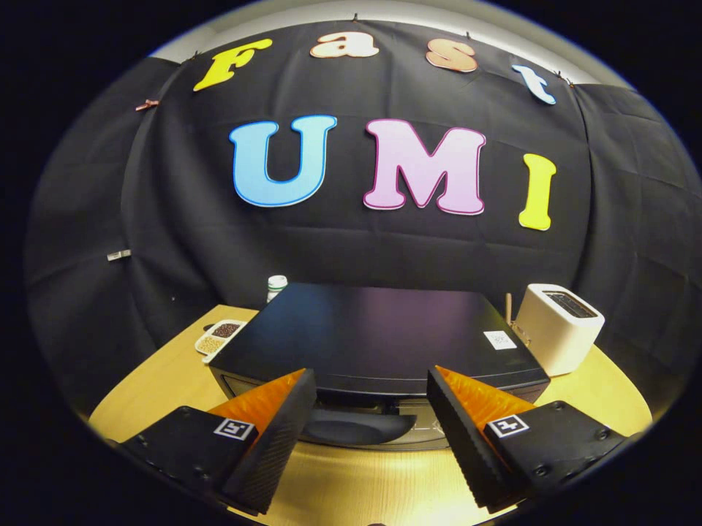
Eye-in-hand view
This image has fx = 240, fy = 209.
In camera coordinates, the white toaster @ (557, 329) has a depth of 309 mm.
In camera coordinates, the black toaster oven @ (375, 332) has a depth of 240 mm.
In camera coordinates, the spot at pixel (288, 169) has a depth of 633 mm.
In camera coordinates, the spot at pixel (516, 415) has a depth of 57 mm.
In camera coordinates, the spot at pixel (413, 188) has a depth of 636 mm.
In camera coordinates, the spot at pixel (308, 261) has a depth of 709 mm.
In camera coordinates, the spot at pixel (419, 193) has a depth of 639 mm.
